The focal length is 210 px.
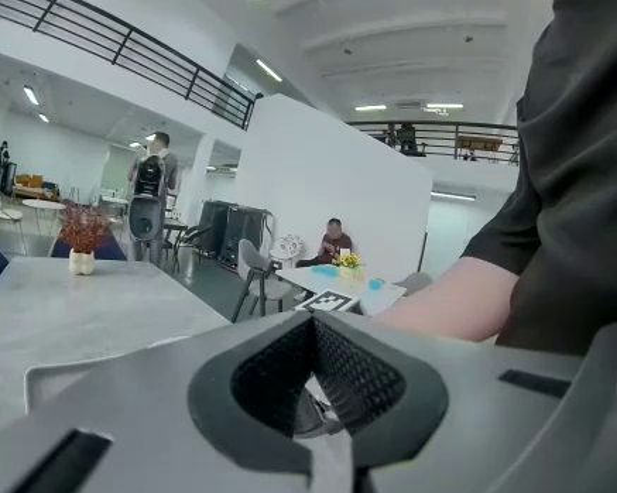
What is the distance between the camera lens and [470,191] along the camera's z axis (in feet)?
12.530

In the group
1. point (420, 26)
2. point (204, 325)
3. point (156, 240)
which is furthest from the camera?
point (420, 26)

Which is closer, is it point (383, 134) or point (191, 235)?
point (191, 235)

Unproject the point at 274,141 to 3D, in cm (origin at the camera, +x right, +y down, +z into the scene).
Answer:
(-64.2, -193.0, 360.9)

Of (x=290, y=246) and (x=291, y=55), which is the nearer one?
(x=290, y=246)

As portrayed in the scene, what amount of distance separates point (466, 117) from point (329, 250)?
21.290ft

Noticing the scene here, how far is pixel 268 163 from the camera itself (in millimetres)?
3679

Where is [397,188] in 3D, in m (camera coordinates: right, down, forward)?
(1.189, -0.740, 2.628)

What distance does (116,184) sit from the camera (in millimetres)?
4515

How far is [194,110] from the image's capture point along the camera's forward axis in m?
3.210

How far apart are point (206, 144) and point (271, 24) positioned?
3.601 meters

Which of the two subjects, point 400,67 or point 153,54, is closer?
point 153,54

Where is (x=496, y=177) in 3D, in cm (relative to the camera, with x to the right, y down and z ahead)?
(357.2, -114.4, 310.5)

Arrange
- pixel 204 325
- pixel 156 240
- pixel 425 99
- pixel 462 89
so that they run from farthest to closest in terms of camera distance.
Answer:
pixel 425 99 > pixel 462 89 > pixel 156 240 > pixel 204 325

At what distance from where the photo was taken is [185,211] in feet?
12.348

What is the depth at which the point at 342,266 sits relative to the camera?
61.70 inches

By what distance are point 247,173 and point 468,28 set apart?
561.8cm

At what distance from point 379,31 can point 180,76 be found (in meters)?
4.389

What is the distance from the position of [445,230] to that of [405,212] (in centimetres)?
235.5

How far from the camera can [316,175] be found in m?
3.197

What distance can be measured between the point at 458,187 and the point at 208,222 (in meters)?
5.038

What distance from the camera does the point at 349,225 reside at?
298.7 cm

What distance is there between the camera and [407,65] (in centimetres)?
390.5
